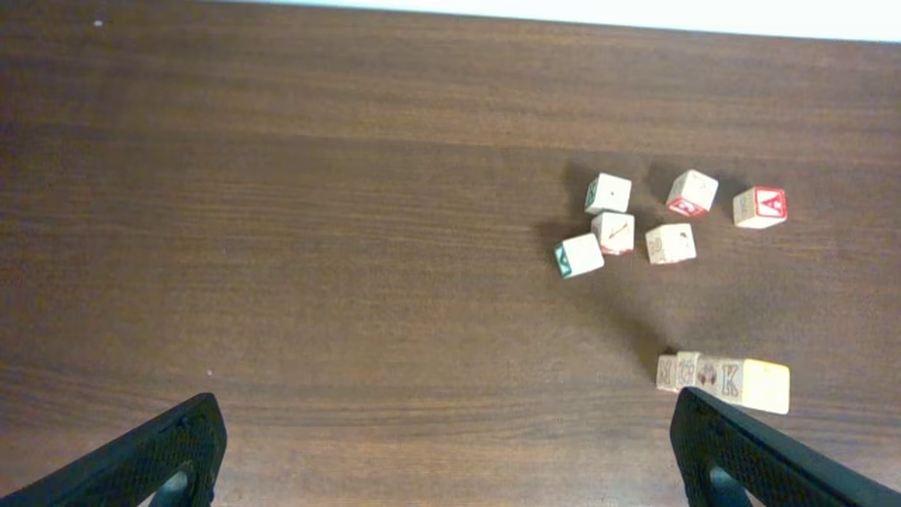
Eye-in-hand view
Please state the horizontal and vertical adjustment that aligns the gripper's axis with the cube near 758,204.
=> Go 28.8 centimeters right and 7.4 centimeters down.
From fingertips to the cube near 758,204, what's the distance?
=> That's about 44.7 centimeters.
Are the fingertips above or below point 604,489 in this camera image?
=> In the camera image, the fingertips are above point 604,489.
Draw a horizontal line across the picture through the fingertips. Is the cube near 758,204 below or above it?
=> In the picture, the cube near 758,204 is above the fingertips.
